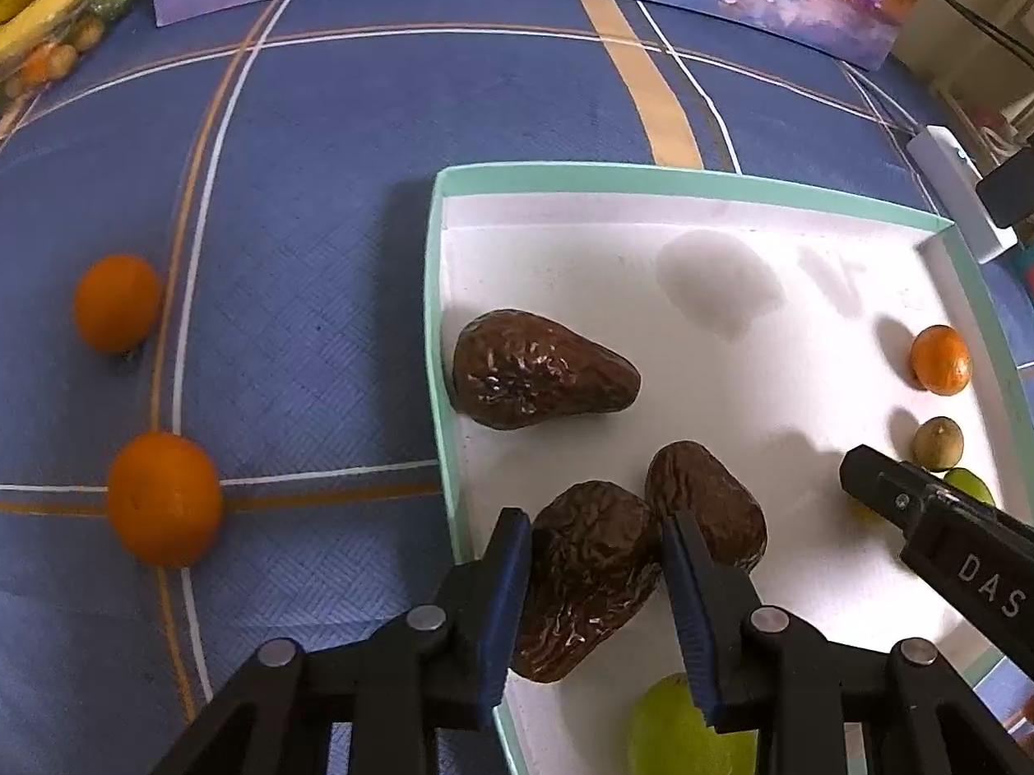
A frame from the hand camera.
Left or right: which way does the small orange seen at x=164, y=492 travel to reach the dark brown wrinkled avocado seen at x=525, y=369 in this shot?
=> right
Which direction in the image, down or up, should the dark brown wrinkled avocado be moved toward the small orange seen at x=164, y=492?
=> down
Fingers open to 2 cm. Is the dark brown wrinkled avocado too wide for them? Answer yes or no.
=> yes
